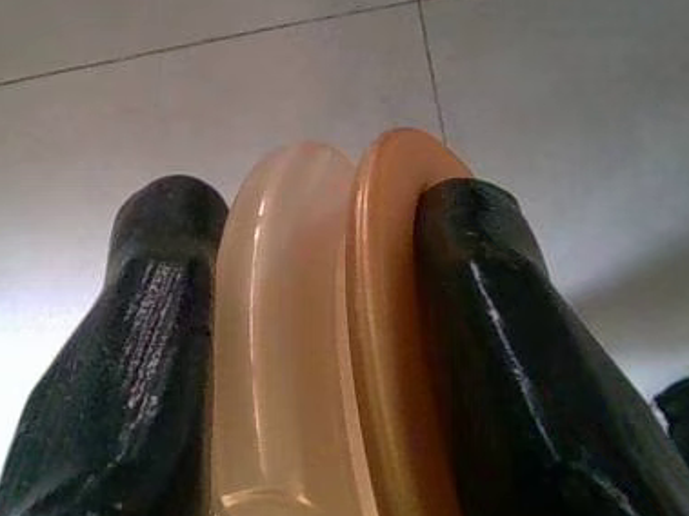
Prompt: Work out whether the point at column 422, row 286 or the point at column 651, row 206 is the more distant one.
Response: the point at column 651, row 206

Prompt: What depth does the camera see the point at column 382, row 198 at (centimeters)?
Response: approx. 9.4 centimetres

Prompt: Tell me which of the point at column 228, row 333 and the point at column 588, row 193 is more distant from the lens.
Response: the point at column 588, row 193

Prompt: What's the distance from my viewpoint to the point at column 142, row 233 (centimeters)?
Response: approx. 8.5 centimetres

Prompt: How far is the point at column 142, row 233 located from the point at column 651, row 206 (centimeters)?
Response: approx. 67.7 centimetres

